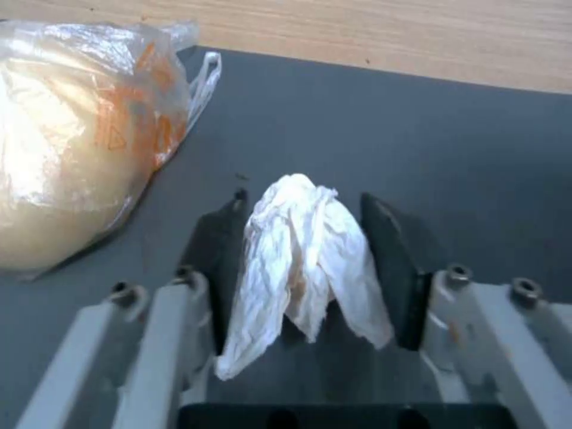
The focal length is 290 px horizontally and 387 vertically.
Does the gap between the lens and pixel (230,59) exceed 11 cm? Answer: Yep.
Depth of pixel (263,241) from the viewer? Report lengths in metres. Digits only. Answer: 0.11
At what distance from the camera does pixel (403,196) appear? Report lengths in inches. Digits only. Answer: 7
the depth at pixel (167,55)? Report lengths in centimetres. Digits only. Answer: 14
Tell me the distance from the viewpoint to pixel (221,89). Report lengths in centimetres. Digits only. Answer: 20
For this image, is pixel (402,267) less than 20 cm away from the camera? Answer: Yep.
